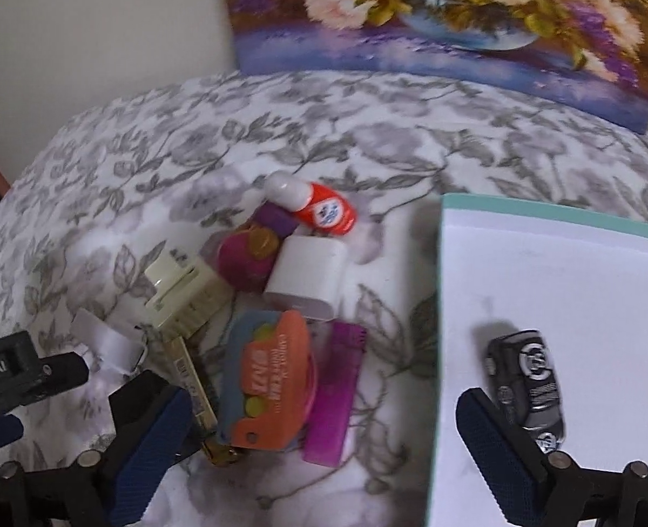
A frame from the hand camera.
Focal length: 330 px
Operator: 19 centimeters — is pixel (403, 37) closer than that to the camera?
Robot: no
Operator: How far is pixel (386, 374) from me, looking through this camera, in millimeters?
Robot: around 175 millimeters
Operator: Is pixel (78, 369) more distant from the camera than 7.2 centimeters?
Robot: yes
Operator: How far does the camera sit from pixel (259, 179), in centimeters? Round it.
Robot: around 28 centimeters
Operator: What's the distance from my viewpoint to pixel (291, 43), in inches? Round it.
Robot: around 15 inches
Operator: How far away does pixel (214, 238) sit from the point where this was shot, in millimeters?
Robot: around 250 millimeters
